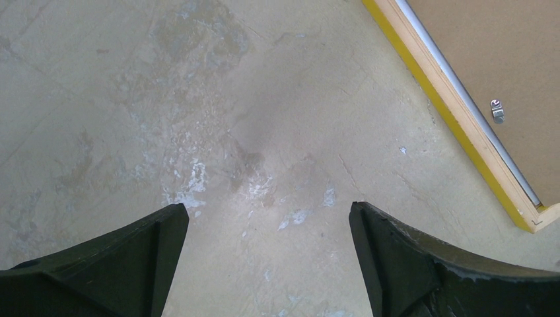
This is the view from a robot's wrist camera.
the brown backing board @ x=494, y=35 along-axis distance ahead of gripper (centimeters): 18.5
the brown backing board @ x=494, y=35 side relative to gripper (left/right): right
